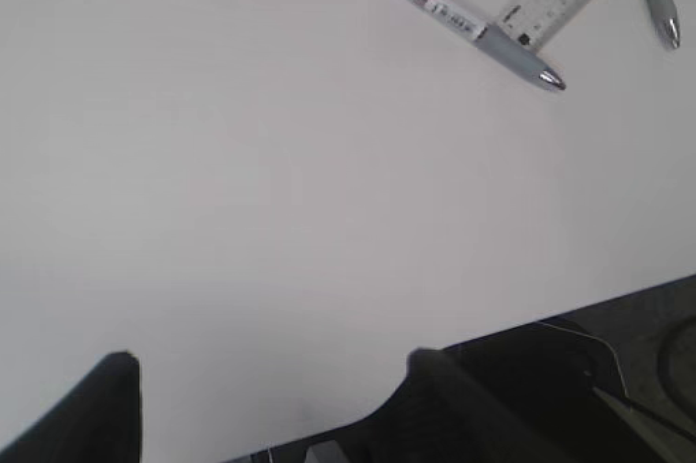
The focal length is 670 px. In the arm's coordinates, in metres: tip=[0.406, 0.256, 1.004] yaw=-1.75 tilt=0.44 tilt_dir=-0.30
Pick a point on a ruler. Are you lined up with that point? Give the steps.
Ruler: pixel (533, 18)
Spot straight below the gripper: (239, 312)
Gap right in the picture ≈ 0.162 m
Gap up in the picture ≈ 0.165 m
Picture right, in the arm's axes = (cos(yaw), sin(yaw)) = (cos(-1.75), sin(-1.75)) = (-0.178, -0.984)
Picture up, in the arm's axes = (-sin(yaw), cos(yaw)) = (0.984, -0.178)
Move = gap right × picture right + gap up × picture up = 0.162 × (-0.178, -0.984) + 0.165 × (0.984, -0.178) = (0.134, -0.189) m
Target = tip + move = (0.406, 0.256) + (0.134, -0.189) = (0.540, 0.067) m
Length of the move = √(0.134² + (-0.189)²) = 0.232 m
Lined up (within 0.02 m)? 0.232 ≥ 0.02, so no
